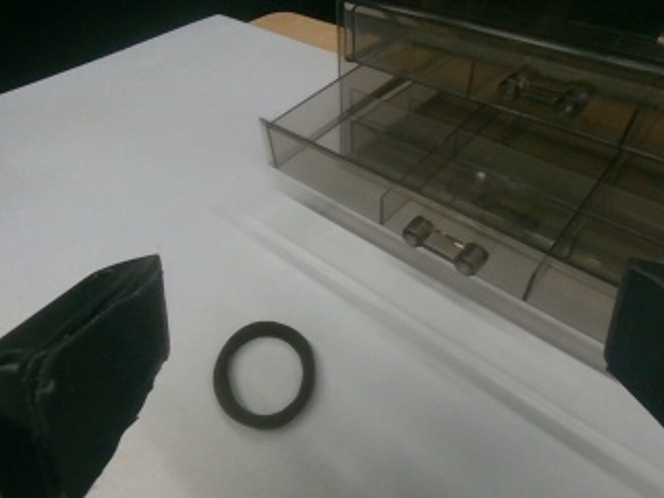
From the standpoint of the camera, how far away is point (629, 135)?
0.180m

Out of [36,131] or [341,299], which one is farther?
[36,131]

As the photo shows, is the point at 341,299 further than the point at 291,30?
No

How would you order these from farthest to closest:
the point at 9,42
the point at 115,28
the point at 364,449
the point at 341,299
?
the point at 115,28, the point at 9,42, the point at 341,299, the point at 364,449

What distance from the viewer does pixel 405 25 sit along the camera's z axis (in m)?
0.220

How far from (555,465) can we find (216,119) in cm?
31.6

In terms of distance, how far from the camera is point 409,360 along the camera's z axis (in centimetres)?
20.2

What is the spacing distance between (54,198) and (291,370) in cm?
20.8

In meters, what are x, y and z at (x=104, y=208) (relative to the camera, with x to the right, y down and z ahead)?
(-0.143, -0.026, 0.285)

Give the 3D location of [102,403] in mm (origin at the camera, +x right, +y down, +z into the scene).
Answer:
(-34, 23, 67)

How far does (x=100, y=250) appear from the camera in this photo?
0.851ft

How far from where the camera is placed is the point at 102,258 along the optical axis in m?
0.254

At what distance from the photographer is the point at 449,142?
0.786 ft

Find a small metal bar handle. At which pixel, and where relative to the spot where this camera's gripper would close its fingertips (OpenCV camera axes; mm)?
[445,245], offset (36, -10, 75)

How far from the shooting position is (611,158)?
0.632ft

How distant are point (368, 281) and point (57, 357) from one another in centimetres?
18.5

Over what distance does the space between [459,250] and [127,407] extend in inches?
5.56

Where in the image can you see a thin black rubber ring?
(264, 374)

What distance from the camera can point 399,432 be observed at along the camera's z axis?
179 mm
